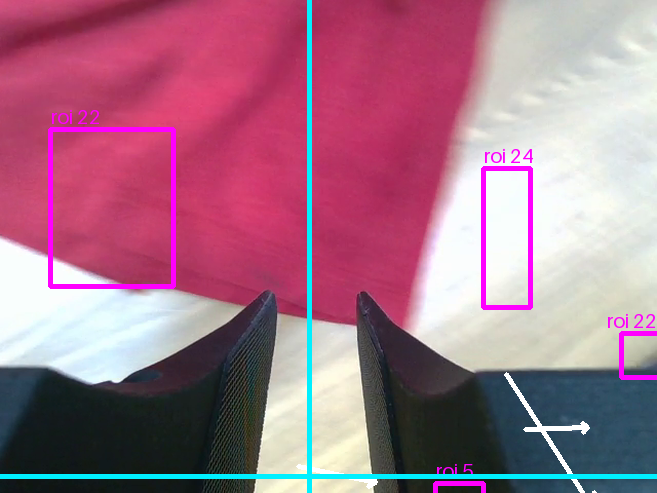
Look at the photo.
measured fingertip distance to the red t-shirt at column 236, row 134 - 0.09 m.
